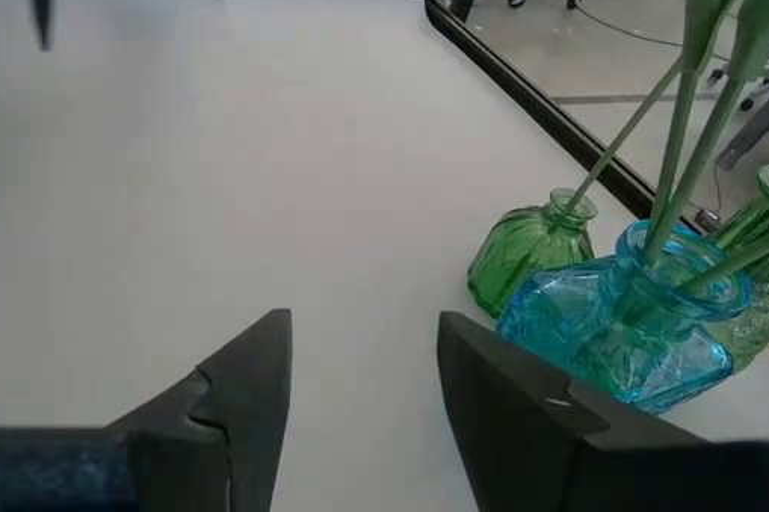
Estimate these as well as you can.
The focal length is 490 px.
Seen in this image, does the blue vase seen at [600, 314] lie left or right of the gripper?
Right

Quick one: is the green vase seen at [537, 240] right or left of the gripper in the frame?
Right

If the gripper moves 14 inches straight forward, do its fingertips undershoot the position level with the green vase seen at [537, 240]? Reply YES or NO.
NO

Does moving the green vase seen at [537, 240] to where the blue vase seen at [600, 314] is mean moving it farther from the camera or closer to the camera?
Closer

